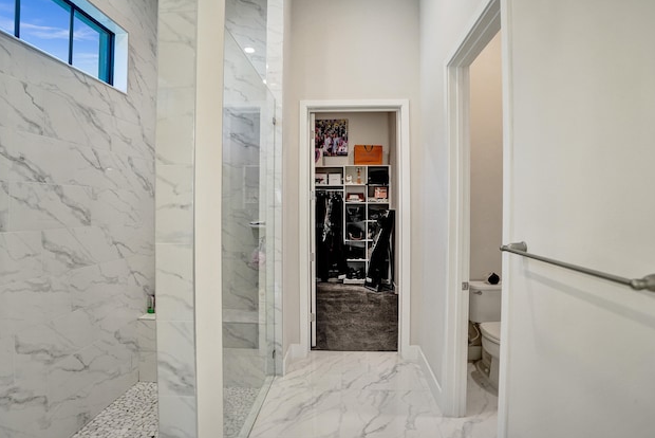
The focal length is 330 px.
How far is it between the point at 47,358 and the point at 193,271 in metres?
1.26

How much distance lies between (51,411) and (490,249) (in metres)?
2.91

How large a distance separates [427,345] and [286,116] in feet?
6.56

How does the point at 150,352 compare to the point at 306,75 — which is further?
the point at 306,75

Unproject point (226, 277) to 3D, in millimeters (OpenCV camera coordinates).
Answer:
(-453, 262, 1469)

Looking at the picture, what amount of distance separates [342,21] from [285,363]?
2.79 meters

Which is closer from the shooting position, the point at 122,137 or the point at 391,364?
the point at 122,137

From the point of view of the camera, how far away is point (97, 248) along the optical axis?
1979mm

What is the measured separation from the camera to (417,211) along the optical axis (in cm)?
270

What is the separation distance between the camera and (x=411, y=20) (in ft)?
8.84

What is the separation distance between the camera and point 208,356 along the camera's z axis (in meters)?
1.16

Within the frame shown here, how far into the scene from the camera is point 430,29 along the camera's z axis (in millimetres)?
2330

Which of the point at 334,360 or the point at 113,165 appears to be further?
the point at 334,360

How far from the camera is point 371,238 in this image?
5.47 metres

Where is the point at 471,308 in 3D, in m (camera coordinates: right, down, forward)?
(1.05, 0.65, 2.39)

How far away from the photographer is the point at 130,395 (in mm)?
2143

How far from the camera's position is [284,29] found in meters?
2.38

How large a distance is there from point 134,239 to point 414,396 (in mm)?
2181

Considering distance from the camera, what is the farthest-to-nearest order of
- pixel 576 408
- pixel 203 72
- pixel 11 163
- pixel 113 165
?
pixel 113 165 → pixel 11 163 → pixel 203 72 → pixel 576 408

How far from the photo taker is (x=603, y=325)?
0.74m

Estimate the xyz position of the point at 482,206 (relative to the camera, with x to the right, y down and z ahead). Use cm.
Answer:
(121, -10, 255)

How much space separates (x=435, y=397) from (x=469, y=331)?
0.73 meters

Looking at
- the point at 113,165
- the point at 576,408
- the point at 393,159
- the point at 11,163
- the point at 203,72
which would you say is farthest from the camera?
the point at 393,159
